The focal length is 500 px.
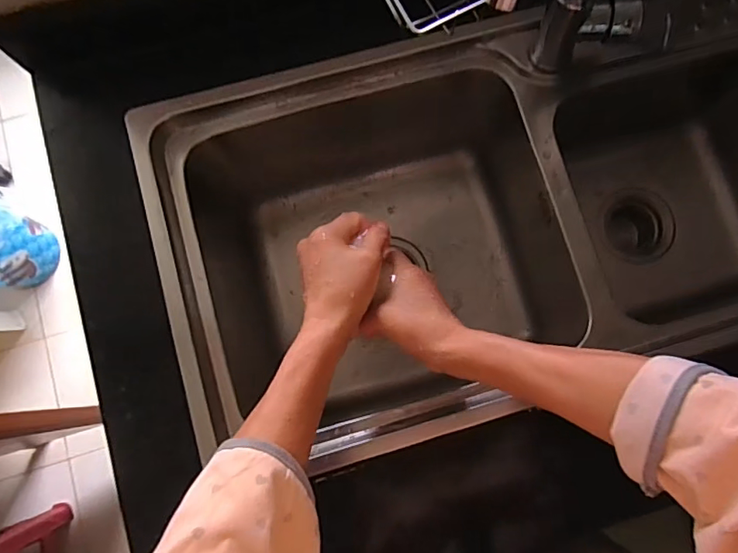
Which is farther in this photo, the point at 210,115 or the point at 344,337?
the point at 210,115

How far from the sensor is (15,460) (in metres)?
1.225

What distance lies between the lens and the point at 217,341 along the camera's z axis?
0.508 m

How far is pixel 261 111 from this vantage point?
546 mm

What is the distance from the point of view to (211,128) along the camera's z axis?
545 millimetres

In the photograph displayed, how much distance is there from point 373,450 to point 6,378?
1124 millimetres

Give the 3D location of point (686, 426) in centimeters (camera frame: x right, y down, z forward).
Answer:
(17.5, 8.3, 25.4)

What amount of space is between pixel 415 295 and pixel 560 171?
23.4 centimetres

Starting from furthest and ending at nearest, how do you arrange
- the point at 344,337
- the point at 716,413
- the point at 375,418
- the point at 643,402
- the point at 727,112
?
the point at 727,112, the point at 375,418, the point at 344,337, the point at 643,402, the point at 716,413

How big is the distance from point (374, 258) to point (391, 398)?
32.0 centimetres

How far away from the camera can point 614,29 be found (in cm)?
46.2

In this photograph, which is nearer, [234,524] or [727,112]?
[234,524]

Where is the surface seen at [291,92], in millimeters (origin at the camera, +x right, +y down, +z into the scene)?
(-80, -196, 550)

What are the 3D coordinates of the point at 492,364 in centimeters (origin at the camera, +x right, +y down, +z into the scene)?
(9.1, 6.4, 35.1)

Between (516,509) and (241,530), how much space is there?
41.7 cm

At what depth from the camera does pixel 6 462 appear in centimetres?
122.4

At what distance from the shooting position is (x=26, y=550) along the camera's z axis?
108.3 cm

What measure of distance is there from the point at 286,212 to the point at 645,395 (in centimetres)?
55.6

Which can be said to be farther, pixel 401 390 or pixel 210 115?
pixel 401 390

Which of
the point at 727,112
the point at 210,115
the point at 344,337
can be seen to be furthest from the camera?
the point at 727,112

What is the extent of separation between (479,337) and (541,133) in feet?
0.884

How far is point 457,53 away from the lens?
53.7cm

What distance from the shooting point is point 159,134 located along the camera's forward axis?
1.752 ft
